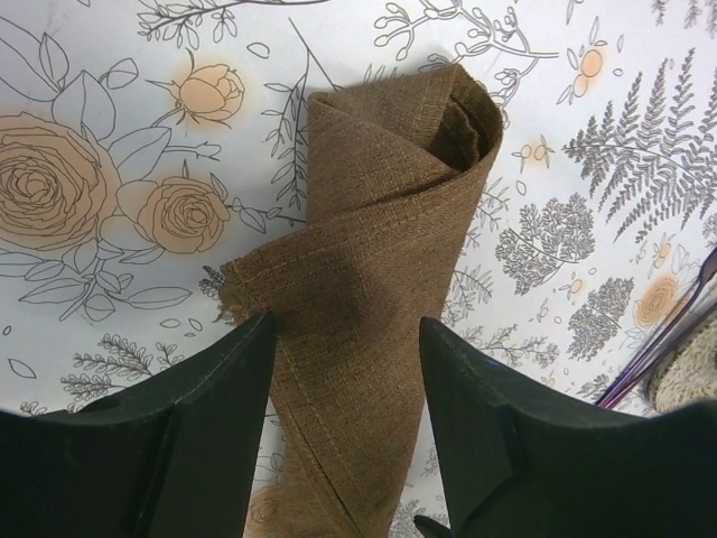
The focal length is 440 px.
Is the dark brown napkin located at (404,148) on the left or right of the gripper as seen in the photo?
I'm going with right.
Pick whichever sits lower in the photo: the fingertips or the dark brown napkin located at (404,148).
In the photo, the fingertips appear lower than the dark brown napkin located at (404,148).
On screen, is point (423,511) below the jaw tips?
Yes.
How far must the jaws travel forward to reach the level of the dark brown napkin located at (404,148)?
The dark brown napkin located at (404,148): 3.4 cm.
